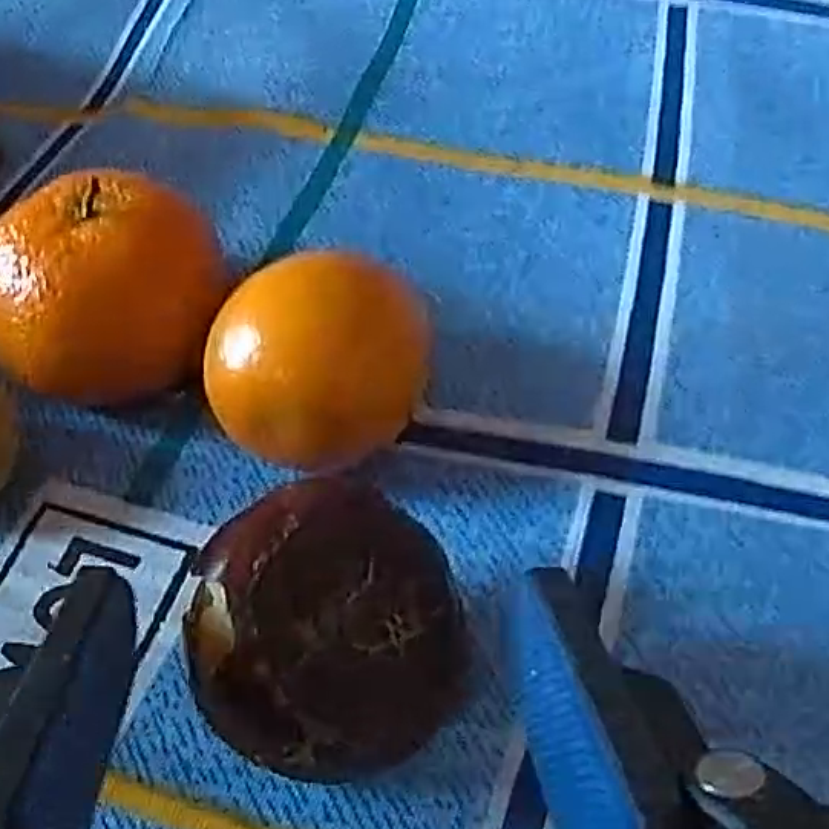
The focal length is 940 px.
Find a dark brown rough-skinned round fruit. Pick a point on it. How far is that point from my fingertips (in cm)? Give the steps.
Where the fingertips would meet: at (321, 606), depth ≈ 12.9 cm
Dark brown rough-skinned round fruit: at (328, 655), depth ≈ 10.9 cm
Forward = object depth - fingertip depth = 10.9 - 12.9 = -2.0 cm
Right of the fingertips ≈ 0.1 cm
Down from the fingertips ≈ 0.0 cm
Total distance = sqrt(forward^2 + right^2 + down^2) = sqrt((-2.0)^2 + 0.1^2 + 0.0^2) = 2.0 cm
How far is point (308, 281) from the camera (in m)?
0.149
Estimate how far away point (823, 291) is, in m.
0.176
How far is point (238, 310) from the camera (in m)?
0.151
